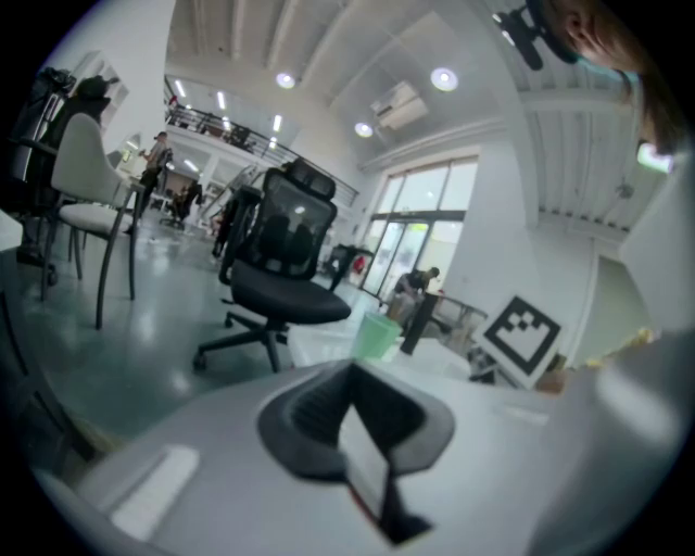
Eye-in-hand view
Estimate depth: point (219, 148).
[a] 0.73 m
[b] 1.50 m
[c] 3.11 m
c

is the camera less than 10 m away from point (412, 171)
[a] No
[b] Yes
b

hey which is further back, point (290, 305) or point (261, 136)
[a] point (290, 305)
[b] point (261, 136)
b

